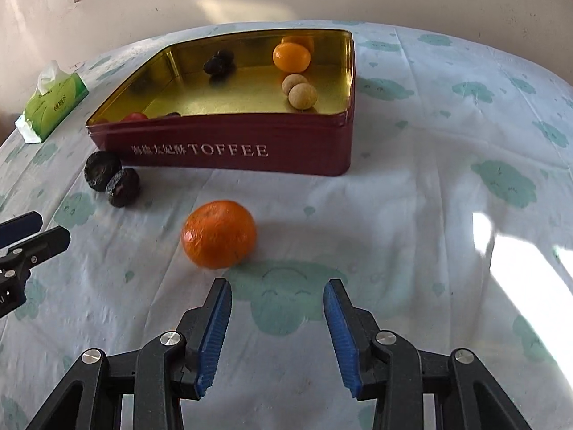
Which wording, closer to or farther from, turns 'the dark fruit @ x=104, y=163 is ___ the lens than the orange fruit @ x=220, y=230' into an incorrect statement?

Closer to.

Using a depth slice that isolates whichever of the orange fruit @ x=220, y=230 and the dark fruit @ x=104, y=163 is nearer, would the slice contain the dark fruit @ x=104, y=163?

No.

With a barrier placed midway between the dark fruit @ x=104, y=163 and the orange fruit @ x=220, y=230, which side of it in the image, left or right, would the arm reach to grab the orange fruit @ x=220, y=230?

Right.

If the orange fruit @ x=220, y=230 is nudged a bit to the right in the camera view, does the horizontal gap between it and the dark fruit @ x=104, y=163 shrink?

No.

